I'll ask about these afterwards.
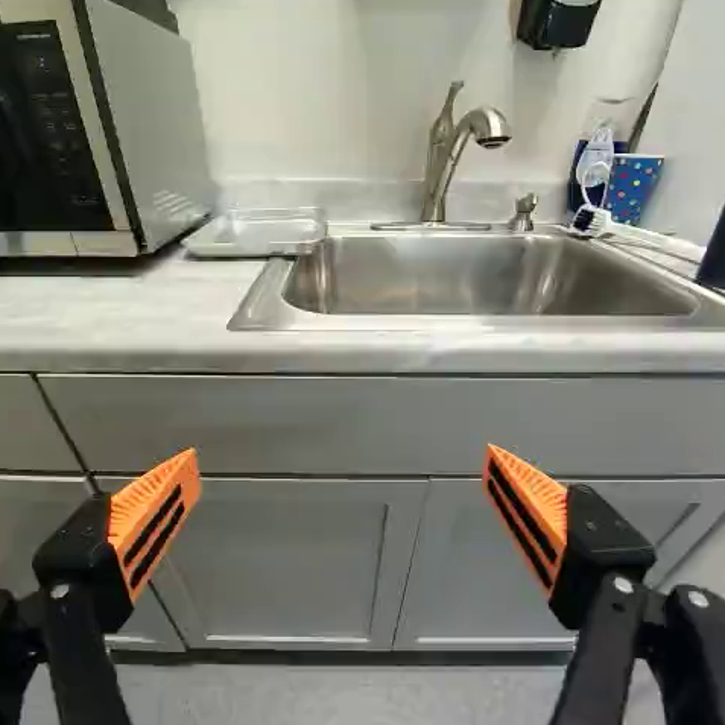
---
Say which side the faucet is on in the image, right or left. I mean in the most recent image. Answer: right
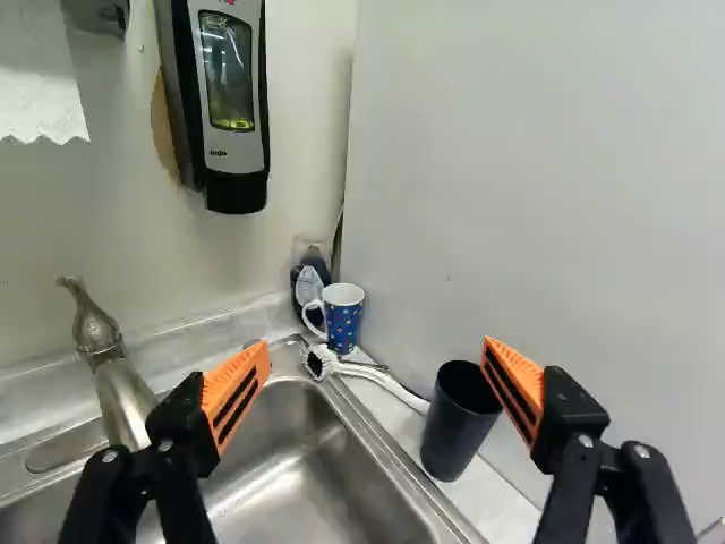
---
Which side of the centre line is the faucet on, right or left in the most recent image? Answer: left
